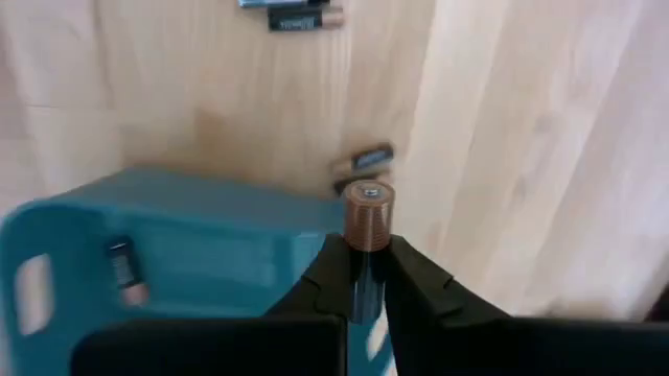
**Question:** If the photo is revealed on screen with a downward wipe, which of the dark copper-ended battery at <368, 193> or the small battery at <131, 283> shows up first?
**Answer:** The dark copper-ended battery.

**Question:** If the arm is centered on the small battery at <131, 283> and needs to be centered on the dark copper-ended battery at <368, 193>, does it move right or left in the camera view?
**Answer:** Right.

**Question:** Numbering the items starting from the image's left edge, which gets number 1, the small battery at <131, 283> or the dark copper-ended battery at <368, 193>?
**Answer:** The small battery.

